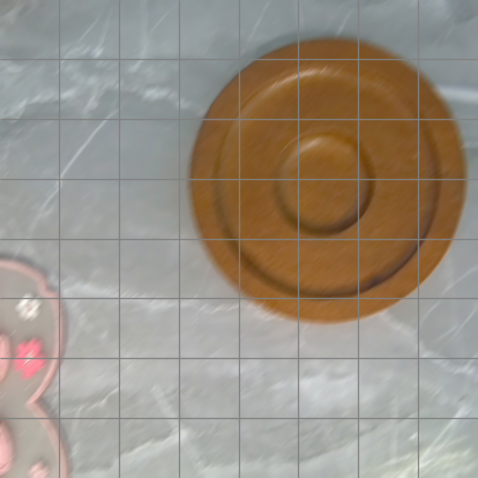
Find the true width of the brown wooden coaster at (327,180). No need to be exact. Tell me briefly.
Roughly 11 centimetres.
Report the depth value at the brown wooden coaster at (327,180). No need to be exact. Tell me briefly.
Around 20 centimetres.
